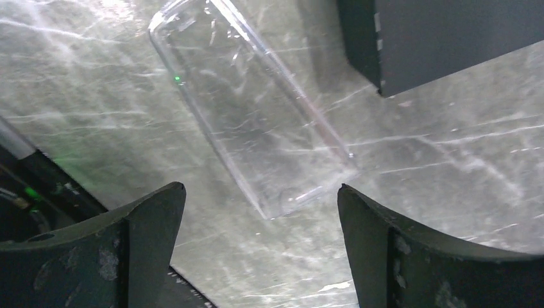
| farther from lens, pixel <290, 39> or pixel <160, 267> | pixel <290, 39> |
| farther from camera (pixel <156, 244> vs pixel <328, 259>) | pixel <328, 259> |
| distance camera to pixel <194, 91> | 15 cm |
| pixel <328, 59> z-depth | 15 cm |
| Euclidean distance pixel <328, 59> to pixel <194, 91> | 8 cm |
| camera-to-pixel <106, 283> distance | 8 cm |
